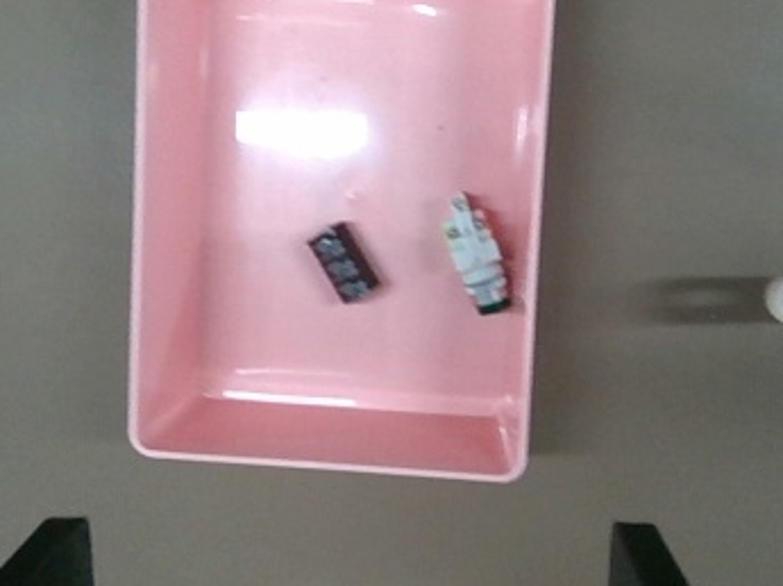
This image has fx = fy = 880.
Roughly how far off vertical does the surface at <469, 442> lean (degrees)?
around 7 degrees
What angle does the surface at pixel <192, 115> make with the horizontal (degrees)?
around 83 degrees
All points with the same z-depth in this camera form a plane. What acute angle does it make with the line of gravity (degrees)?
around 81 degrees
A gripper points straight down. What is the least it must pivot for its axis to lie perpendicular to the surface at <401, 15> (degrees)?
around 0 degrees
